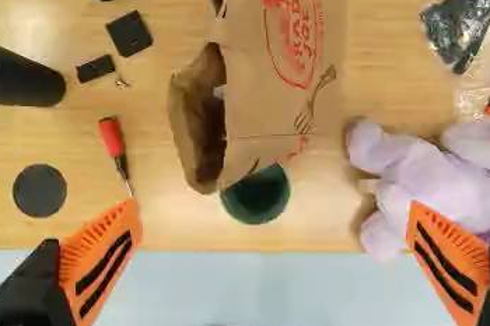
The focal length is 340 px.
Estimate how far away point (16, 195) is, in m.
0.579
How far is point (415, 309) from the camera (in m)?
1.250
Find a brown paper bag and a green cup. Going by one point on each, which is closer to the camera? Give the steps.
Brown paper bag: at (255, 95), depth ≈ 31.0 cm
Green cup: at (255, 200), depth ≈ 43.3 cm
Depths: 31.0 < 43.3
Answer: brown paper bag
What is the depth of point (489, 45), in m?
0.572
